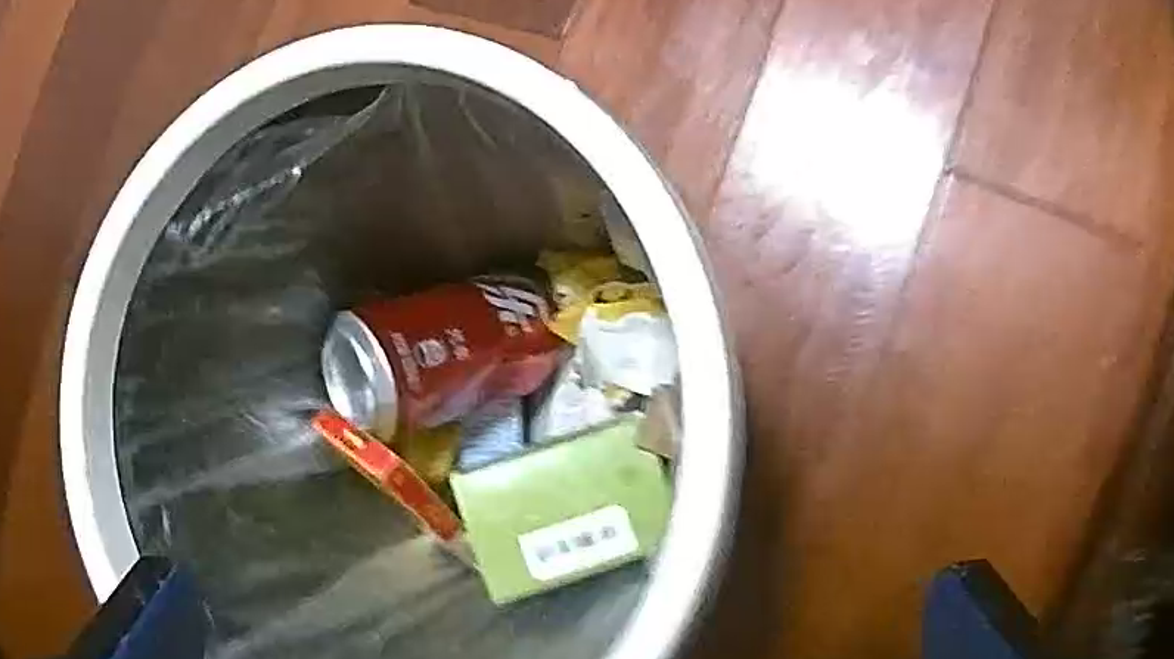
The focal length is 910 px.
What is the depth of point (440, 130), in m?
0.313
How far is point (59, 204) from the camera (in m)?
0.691
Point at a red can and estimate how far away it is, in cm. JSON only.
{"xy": [449, 351], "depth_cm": 40.4}
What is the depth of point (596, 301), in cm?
39.7
